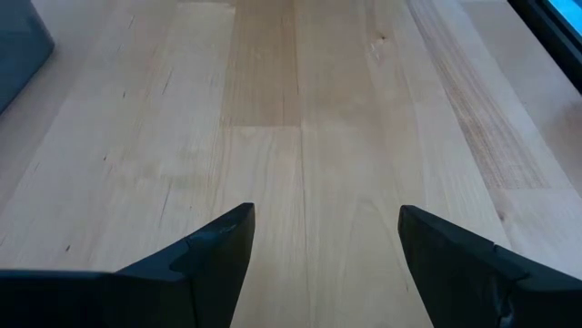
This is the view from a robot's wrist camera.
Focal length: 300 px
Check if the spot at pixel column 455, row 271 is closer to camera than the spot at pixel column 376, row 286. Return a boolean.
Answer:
true
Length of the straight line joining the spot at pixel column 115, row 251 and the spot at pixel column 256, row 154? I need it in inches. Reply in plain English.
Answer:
Best guess: 3.1 in.
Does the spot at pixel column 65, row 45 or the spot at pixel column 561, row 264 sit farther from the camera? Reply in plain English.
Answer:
Probably the spot at pixel column 65, row 45.
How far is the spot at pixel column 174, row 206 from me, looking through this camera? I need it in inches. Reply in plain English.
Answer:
About 5.4 in from the camera.
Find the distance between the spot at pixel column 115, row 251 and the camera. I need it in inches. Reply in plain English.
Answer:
It's roughly 5.0 in from the lens.
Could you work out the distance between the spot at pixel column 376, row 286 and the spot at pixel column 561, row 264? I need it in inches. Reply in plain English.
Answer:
Around 3.4 in.
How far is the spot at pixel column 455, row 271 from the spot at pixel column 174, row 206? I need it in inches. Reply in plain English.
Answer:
It comes to 4.6 in.
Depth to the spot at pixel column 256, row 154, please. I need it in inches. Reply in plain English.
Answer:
Depth: 6.2 in.
